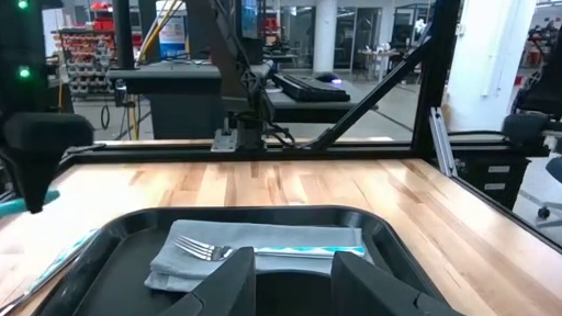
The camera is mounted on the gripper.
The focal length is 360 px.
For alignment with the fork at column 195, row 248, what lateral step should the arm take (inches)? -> Approximately 3.4 in left.
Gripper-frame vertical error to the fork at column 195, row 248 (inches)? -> Go 5.3 in down.
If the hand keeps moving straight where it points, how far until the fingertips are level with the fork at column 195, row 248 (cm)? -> The fork at column 195, row 248: 26.6 cm.
